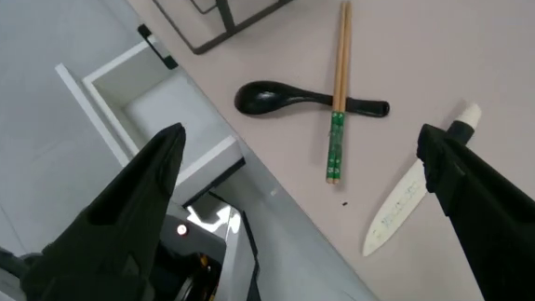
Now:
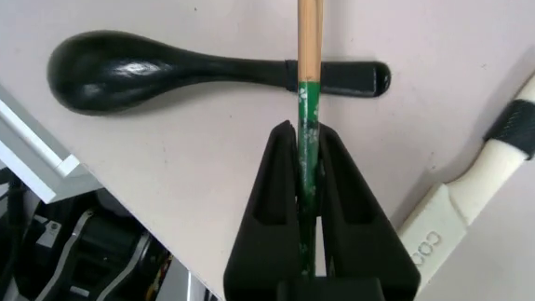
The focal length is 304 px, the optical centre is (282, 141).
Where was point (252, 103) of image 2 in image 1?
[321, 117]
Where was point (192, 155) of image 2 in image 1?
[290, 139]
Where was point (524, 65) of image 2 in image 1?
[458, 106]
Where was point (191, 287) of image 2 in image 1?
out of view
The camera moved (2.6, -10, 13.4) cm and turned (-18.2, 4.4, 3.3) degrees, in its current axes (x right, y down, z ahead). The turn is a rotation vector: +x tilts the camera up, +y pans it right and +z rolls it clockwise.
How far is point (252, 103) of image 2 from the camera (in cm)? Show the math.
In image 1: (321, 117)
Lens distortion: small
With the camera's turn undone = (321, 117) rotated by (18.2, -4.4, -3.3) degrees = (295, 13)
Shift in y = 13 - 103 = -90 px
Pixels from centre = 13 - 141 = -128 px
Depth = (focal length × move down - pixels from centre × move ahead) / shift = (304 × (-10) - (-128) × 13.4) / (-90) = (-3040 - (-1715.2)) / (-90) = -1324.8 / (-90) = 14.7 cm
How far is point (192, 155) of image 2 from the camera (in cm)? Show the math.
In image 1: (290, 139)
Lens distortion: small
With the camera's turn undone = (290, 139) rotated by (18.2, -4.4, -3.3) degrees = (263, 39)
Shift in y = 39 - 155 = -116 px
Pixels from centre = 39 - 141 = -102 px
Depth = (focal length × move down - pixels from centre × move ahead) / shift = (304 × (-10) - (-102) × 13.4) / (-116) = (-3040 - (-1366.8)) / (-116) = -1673.2 / (-116) = 14.4 cm
